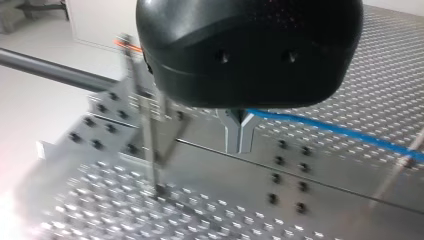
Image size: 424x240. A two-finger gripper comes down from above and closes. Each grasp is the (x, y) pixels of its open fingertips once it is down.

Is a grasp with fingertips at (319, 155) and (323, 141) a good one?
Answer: No

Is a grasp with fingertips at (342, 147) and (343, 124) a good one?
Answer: Yes

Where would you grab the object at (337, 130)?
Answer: [[331, 144], [334, 121]]

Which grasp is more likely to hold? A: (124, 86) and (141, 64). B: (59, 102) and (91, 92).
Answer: A

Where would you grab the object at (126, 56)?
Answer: [[122, 84], [148, 76]]

